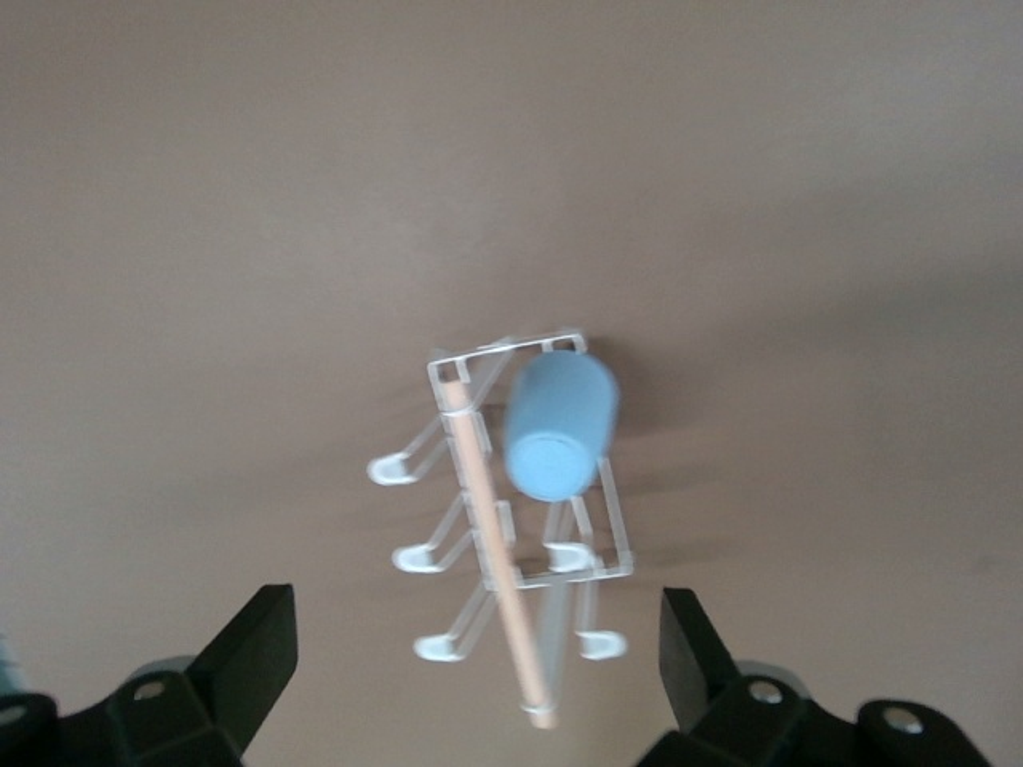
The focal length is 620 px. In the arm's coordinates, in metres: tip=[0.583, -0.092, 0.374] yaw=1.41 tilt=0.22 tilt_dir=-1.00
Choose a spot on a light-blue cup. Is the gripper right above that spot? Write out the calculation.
Light-blue cup: at (563, 406)
Going straight down, the gripper lands at: (563, 395)
Gap right in the image ≈ 0.000 m
Gap up in the image ≈ -0.006 m
Image right, in the arm's axes = (cos(yaw), sin(yaw)) = (cos(1.41), sin(1.41)) = (0.160, 0.987)
Image up, in the arm's axes = (-sin(yaw), cos(yaw)) = (-0.987, 0.160)
Move = gap right × image right + gap up × image up = 0.000 × (0.160, 0.987) + (-0.006) × (-0.987, 0.160) = (0.006, -0.001) m
Target = tip + move = (0.583, -0.092) + (0.006, -0.001) = (0.589, -0.093) m
Distance to move = √(0.006² + (-0.001)²) = 0.006 m
Lined up (within 0.02 m)? 0.006 < 0.02, so yes
